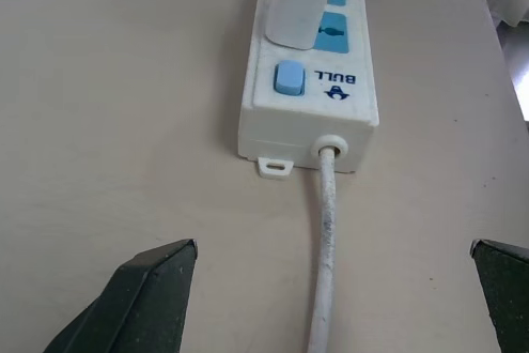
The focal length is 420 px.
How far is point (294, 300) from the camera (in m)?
0.16
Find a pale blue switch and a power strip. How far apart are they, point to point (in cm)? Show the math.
Pale blue switch: at (289, 77), depth ≈ 16.9 cm
Power strip: at (308, 98), depth ≈ 17.0 cm
Offset across the image ≈ 1.1 cm
Depth offset = 17.0 - 16.9 = 0.1 cm
Distance = √(offset across the image² + depth offset²) = √(1.1² + 0.1²) = 1.1 cm
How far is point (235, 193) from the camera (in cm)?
18.0
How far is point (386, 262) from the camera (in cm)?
17.7
